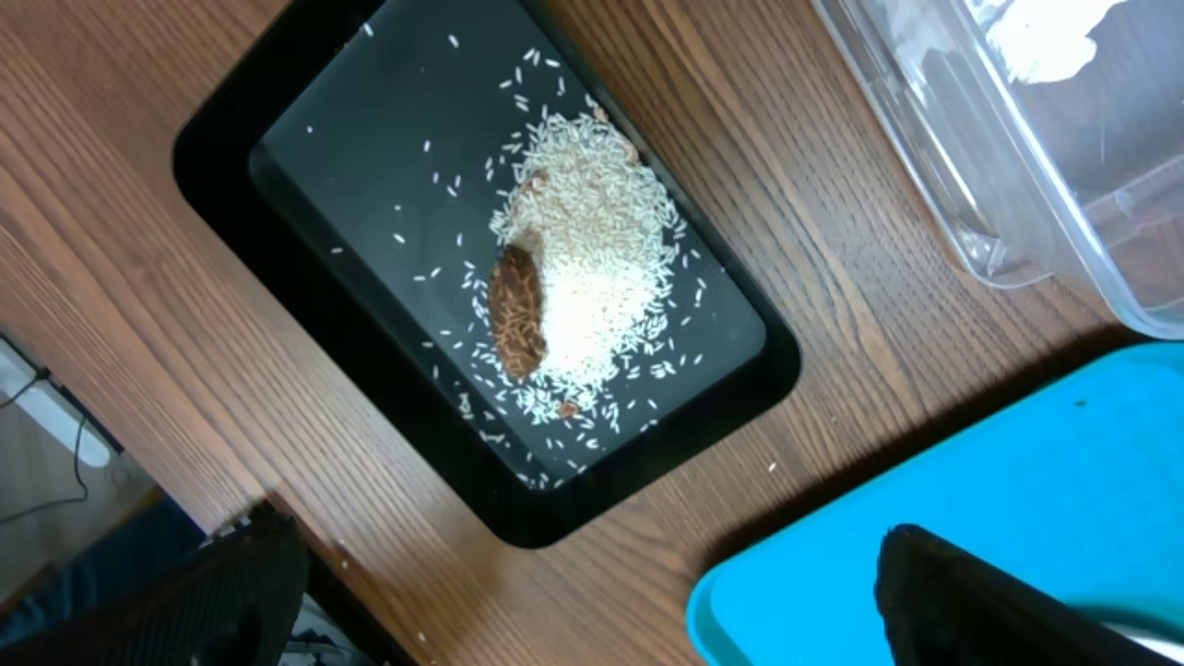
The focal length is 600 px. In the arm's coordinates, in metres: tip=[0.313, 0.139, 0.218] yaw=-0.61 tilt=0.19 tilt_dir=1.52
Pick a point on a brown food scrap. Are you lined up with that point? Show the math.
Brown food scrap: pixel (515, 287)
Spot straight below the gripper: (636, 277)
Error right in the image ≈ -0.058 m
Error up in the image ≈ -0.003 m
Image right, in the arm's axes = (cos(yaw), sin(yaw)) = (cos(-0.61), sin(-0.61)) = (0.820, -0.573)
Image up, in the arm's axes = (-sin(yaw), cos(yaw)) = (0.573, 0.820)
Move = error right × image right + error up × image up = -0.058 × (0.820, -0.573) + (-0.003) × (0.573, 0.820) = (-0.049, 0.031) m
New position = tip + move = (0.313, 0.139) + (-0.049, 0.031) = (0.264, 0.170) m
Distance to move = √((-0.049)² + 0.031²) = 0.058 m
Lined up (within 0.02 m)? 0.058 ≥ 0.02, so no
